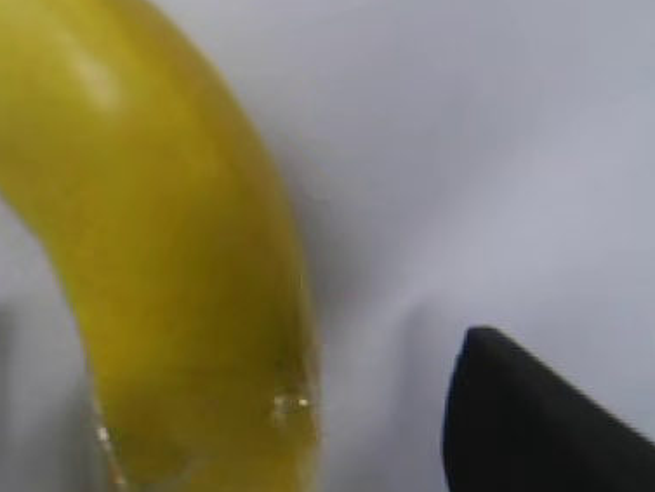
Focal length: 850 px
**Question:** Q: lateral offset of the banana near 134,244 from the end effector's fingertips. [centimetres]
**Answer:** left: 1.0

